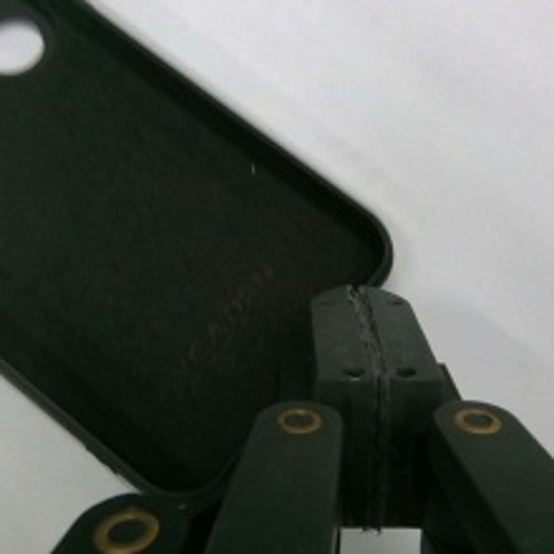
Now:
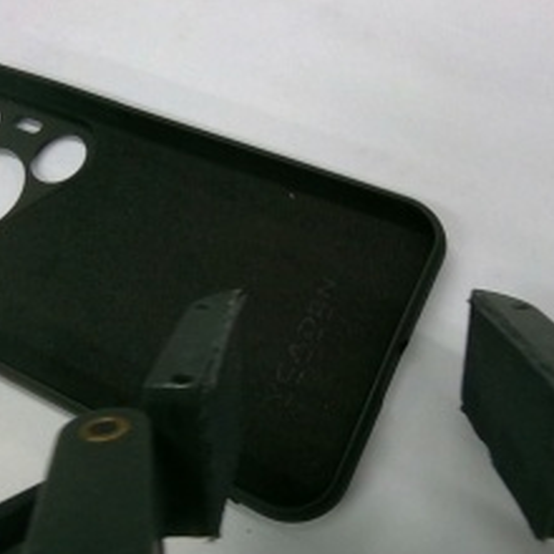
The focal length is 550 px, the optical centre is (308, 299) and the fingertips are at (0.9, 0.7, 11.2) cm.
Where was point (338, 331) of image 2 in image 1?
[263, 323]
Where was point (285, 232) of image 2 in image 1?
[236, 206]
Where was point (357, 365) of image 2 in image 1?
[272, 363]
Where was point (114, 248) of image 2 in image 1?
[49, 168]
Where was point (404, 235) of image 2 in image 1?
[353, 244]
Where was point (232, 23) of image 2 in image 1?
out of view
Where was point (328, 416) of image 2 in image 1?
[231, 406]
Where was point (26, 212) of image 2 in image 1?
out of view
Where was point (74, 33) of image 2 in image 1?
out of view
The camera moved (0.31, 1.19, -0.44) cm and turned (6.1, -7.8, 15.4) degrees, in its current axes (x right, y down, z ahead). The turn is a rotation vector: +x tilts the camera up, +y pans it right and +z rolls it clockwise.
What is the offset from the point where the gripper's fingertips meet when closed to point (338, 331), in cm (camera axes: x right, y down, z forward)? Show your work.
Same point in image 1: (263, 323)
Lens distortion: small
Without the rotation = (263, 323) rotated by (-6.1, 7.8, -15.4) degrees = (353, 383)
Disparity in y = 383 - 331 = 52 px
Pixels from centre = 383 - 299 = 84 px
Depth = (focal length · move down - pixels from centre · move ahead) / disparity = (550 · 1.19 - 84 · (-0.44)) / 52 = (654.5 - (-36.96)) / 52 = 691.46 / 52 = 13.3 cm
Right of the camera = (x - centre x) · depth / focal length = (338 - 308) · 13.3 / 550 = 0.7 cm
Down from the camera = (y - centre y) · depth / focal length = (331 - 299) · 13.3 / 550 = 0.8 cm
From the fingertips = (right, down, depth) - fingertips = (0.7, 0.8, 13.3) - (0.9, 0.7, 11.2) = (-0.2, 0.1, 2.1) cm
Would the fingertips close on that exact spot? no
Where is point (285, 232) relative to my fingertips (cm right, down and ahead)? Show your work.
Same point in image 1: (236, 206)
Lens distortion: small
Without the rotation = (236, 206) rotated by (-6.1, 7.8, -15.4) degrees = (297, 277)
Disparity in y = 277 - 232 = 45 px
Pixels from centre = 277 - 299 = -22 px
Depth = (focal length · move down - pixels from centre · move ahead) / disparity = (550 · 1.19 - (-22) · (-0.44)) / 45 = (654.5 - 9.68) / 45 = 644.82 / 45 = 14.3 cm
Right of the camera = (x - centre x) · depth / focal length = (285 - 308) · 14.3 / 550 = -0.6 cm
Down from the camera = (y - centre y) · depth / focal length = (232 - 299) · 14.3 / 550 = -1.7 cm
From the fingertips = (right, down, depth) - fingertips = (-0.6, -1.7, 14.3) - (0.9, 0.7, 11.2) = (-1.5, -2.4, 3.1) cm
Would the fingertips close on that exact spot? no
